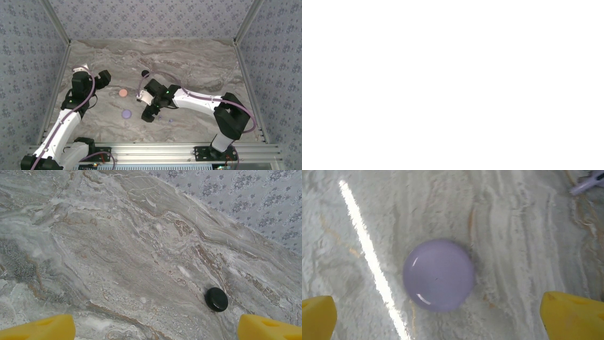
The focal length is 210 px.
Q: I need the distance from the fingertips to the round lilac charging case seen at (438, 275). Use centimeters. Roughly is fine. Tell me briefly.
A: Something like 5 centimeters.
